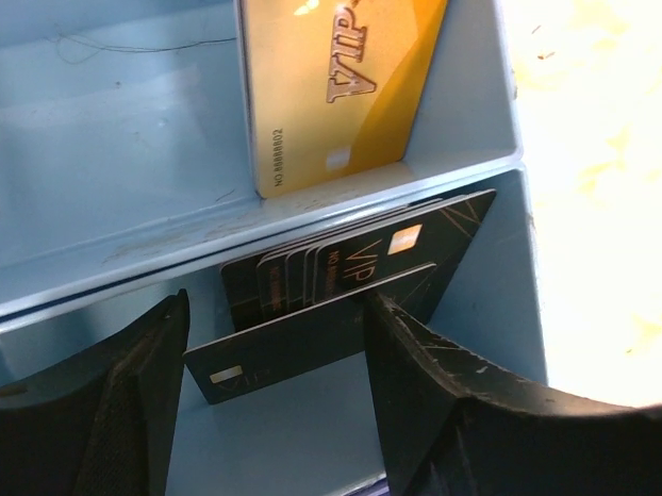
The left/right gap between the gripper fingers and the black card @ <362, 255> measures 2.3 cm right.
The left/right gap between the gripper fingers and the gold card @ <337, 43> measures 1.6 cm right.
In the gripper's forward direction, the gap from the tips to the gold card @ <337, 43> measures 3.4 cm.
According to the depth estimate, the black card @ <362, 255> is 12.3 cm from the camera.
